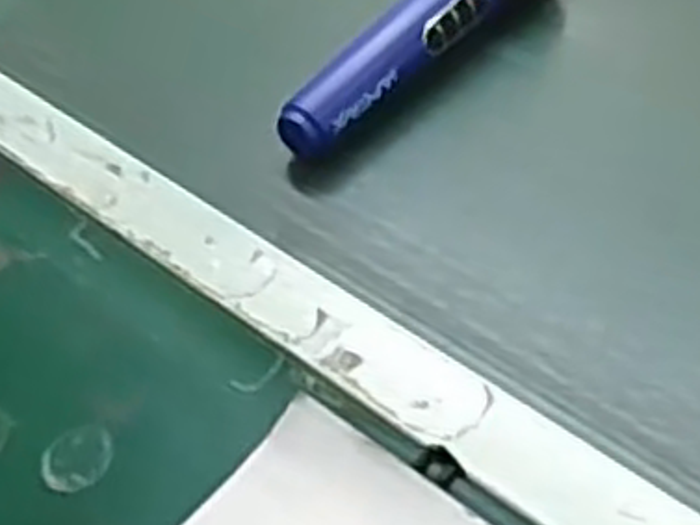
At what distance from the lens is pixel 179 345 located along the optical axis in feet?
1.803

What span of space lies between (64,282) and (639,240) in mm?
264

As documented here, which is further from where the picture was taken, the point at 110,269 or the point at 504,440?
the point at 110,269

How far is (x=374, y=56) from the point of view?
2.065 ft

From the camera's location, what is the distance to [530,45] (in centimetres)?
69.0

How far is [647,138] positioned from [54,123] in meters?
0.309

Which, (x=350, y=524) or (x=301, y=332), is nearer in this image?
(x=350, y=524)

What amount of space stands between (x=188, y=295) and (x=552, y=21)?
0.889ft

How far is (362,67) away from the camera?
0.627 m

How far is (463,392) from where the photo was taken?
511mm

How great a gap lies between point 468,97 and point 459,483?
25.4 centimetres

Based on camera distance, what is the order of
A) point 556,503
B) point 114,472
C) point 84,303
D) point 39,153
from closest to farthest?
point 556,503 < point 114,472 < point 84,303 < point 39,153

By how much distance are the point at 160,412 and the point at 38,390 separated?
57mm

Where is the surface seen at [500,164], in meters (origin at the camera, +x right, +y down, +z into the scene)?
(0.075, -0.049, 0.630)

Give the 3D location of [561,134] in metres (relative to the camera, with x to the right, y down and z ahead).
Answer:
(0.108, -0.065, 0.637)

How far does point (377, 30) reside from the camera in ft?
2.086

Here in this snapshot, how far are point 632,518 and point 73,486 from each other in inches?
8.52

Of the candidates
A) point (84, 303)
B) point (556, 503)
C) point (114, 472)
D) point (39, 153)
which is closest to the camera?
point (556, 503)

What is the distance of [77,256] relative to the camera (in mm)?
601

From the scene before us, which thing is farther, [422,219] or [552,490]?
[422,219]

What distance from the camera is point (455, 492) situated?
0.476m

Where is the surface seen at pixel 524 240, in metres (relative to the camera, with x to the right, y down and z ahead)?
(0.081, -0.010, 0.586)

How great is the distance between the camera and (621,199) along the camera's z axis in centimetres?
59.9
